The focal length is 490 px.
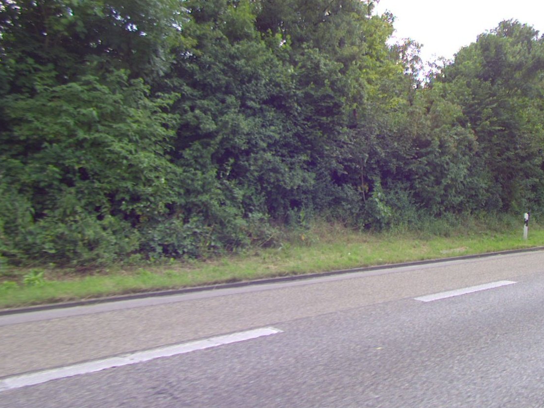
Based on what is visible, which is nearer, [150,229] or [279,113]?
[150,229]

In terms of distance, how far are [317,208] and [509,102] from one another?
12248 mm

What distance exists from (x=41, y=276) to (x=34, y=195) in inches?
93.3

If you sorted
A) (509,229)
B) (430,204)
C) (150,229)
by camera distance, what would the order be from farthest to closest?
(509,229), (430,204), (150,229)

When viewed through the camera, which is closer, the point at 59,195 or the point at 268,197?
the point at 59,195

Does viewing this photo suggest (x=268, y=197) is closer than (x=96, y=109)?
No

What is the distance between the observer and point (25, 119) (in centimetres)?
1062

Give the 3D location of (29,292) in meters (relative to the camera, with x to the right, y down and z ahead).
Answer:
(-3.51, 1.23, 7.41)

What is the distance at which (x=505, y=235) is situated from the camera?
17.7 meters

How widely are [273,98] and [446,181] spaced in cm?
739

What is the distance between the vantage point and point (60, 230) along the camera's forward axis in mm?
9559

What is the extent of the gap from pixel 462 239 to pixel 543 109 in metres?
10.1

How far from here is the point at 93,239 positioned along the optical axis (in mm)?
10096

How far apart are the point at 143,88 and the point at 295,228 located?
5533 millimetres

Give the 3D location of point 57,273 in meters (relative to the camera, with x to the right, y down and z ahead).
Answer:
(-3.83, 1.20, 9.09)

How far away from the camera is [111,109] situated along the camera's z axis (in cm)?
1131

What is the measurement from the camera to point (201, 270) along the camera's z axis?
9801 mm

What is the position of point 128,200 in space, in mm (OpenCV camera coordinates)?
(-3231, -79, 11323)

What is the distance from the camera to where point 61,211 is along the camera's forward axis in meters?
10.5

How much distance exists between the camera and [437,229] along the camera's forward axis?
57.2 feet

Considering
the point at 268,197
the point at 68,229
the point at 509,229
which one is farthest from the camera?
the point at 509,229

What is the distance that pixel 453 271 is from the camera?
10.7 m

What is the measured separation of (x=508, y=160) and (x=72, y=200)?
19.0 m
